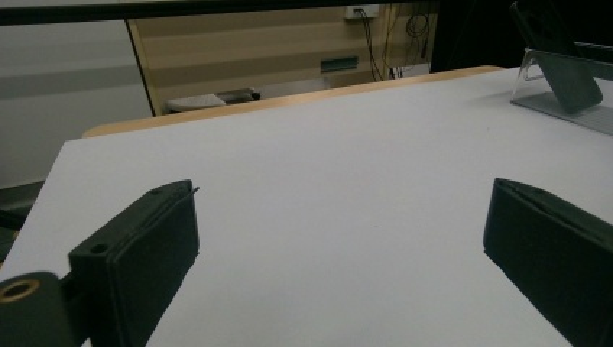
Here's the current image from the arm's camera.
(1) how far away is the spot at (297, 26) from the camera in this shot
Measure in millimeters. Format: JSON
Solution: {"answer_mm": 1427}
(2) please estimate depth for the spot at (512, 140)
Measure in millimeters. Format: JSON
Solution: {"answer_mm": 346}
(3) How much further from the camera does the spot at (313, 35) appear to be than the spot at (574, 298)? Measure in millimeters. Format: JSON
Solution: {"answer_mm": 1408}
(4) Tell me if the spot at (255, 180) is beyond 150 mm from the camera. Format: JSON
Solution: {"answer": true}
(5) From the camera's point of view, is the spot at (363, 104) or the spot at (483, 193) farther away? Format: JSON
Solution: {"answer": "spot at (363, 104)"}
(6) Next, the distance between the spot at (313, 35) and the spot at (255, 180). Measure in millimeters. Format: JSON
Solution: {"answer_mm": 1361}
